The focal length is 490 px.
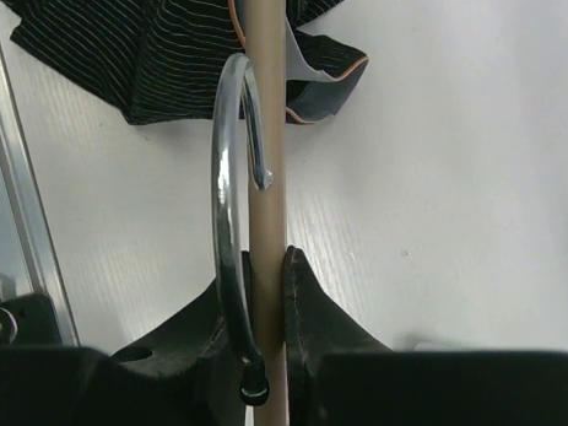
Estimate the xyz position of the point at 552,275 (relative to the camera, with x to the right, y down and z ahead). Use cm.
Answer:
(20.8, 4.8, 37.3)

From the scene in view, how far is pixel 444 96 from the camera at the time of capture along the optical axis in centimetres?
35.7

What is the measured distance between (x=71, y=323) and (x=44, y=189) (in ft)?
0.305

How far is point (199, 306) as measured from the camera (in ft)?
0.323

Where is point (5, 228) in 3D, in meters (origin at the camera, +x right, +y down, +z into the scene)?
(-0.187, 0.011, 0.324)

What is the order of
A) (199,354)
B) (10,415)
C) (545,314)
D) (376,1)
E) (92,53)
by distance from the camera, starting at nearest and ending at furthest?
1. (10,415)
2. (199,354)
3. (92,53)
4. (376,1)
5. (545,314)

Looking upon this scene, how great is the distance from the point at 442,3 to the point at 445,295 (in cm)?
21.8

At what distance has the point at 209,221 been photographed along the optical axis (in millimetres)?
340

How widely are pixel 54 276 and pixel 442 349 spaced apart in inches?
10.96

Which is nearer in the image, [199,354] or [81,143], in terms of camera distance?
[199,354]

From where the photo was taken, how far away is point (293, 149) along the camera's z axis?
34.5cm

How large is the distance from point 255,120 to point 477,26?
0.989 feet

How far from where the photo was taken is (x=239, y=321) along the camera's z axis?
9.2 centimetres

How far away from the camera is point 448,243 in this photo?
0.362 metres

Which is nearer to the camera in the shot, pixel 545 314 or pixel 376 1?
pixel 376 1

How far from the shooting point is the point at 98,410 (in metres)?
0.033

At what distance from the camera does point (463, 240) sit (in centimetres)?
36.3
